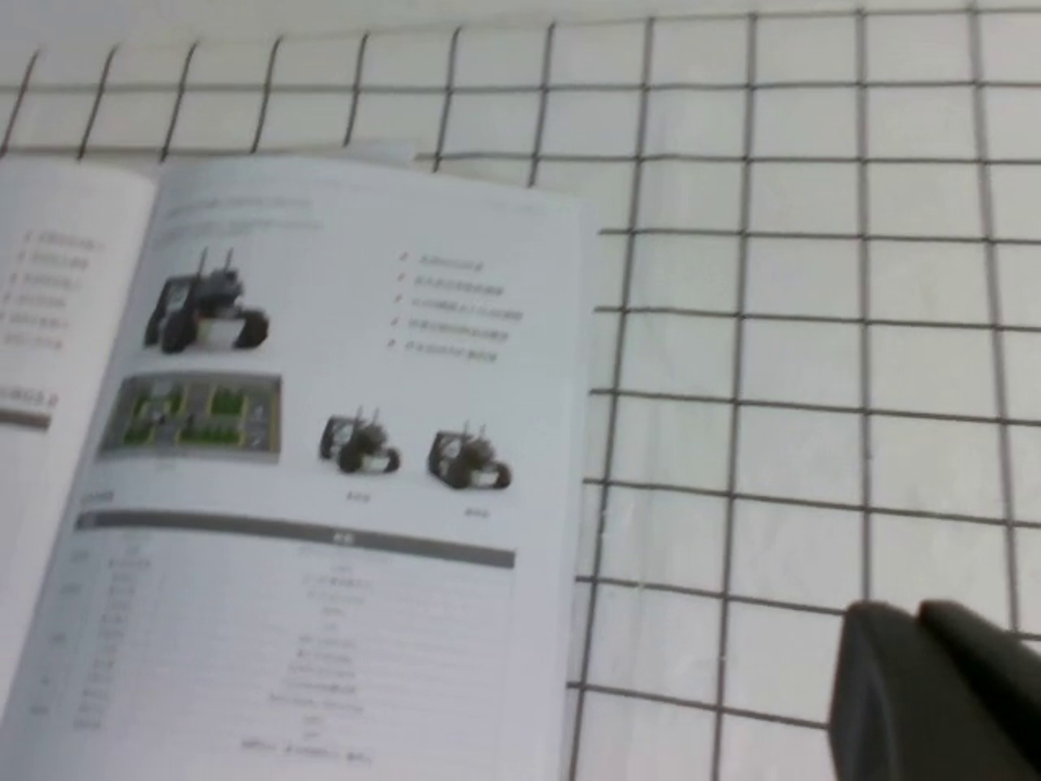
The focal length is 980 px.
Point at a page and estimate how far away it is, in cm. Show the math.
Pixel: (308, 488)
Edges: (83, 458), (578, 491)
Size in pixels = √((578 − 83)² + (491 − 458)²) = 496 px
Real size ≈ 20.7 cm
Depth = focal length × real size ÷ size in pixels = 980 × 20.7 ÷ 496 = 40.9 cm
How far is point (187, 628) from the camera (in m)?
0.364
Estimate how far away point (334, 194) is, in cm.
44.5
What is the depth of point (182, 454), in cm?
39.5
